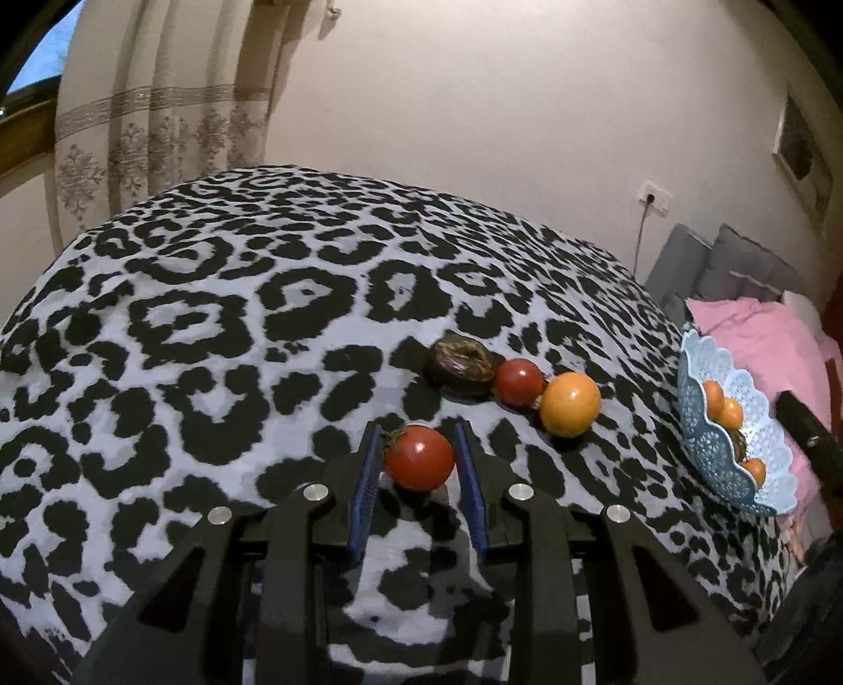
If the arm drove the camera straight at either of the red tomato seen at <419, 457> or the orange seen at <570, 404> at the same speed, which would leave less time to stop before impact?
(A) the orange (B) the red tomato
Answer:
B
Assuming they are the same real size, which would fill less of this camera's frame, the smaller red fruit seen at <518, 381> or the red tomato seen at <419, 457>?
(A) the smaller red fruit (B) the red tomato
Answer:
A
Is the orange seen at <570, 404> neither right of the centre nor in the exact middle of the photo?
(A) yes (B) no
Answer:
B
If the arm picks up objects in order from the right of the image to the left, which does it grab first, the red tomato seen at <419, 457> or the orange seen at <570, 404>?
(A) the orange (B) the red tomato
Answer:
A
